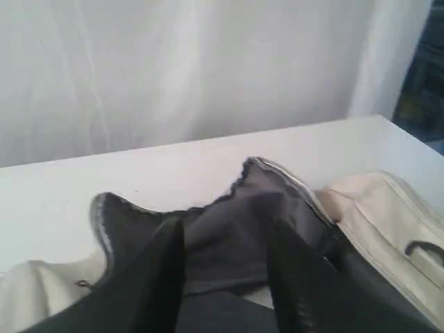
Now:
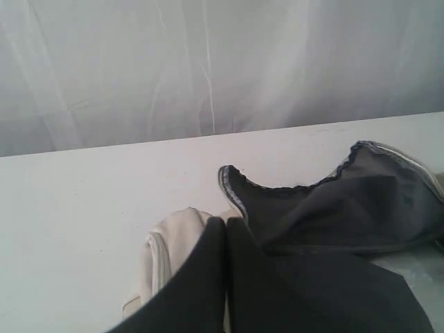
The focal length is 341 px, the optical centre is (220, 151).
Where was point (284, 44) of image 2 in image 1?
[177, 56]
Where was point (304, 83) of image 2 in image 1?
[202, 96]
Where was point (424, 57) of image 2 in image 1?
[313, 72]
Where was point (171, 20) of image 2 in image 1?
[44, 25]
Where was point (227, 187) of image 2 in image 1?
[98, 221]
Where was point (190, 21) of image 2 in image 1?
[68, 27]
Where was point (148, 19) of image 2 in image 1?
[14, 23]
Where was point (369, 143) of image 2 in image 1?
[258, 159]
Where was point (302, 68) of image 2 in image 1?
[199, 80]
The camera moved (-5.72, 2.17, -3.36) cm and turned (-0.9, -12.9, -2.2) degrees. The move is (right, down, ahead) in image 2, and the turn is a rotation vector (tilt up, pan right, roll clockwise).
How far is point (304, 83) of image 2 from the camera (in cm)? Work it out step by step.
Match in image 1: (202, 96)
Lens distortion: small
Without the rotation = (202, 96) rotated by (0.9, 12.9, 2.2) degrees = (282, 90)
Parallax in x = 282 - 304 = -22 px
Pixels from centre = 282 - 220 = 62 px
Depth = (focal length * move right - pixels from centre * move ahead) / parallax = (341 * (-5.72) - 62 * (-3.36)) / (-22) = (-1950.52 - (-208.32)) / (-22) = -1742.2 / (-22) = 79.2 cm
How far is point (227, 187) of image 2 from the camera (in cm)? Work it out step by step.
Match in image 1: (98, 221)
Lens distortion: small
Without the rotation = (98, 221) rotated by (0.9, 12.9, 2.2) degrees = (177, 209)
Parallax in x = 177 - 227 = -50 px
Pixels from centre = 177 - 220 = -43 px
Depth = (focal length * move right - pixels from centre * move ahead) / parallax = (341 * (-5.72) - (-43) * (-3.36)) / (-50) = (-1950.52 - 144.48) / (-50) = -2095 / (-50) = 41.9 cm
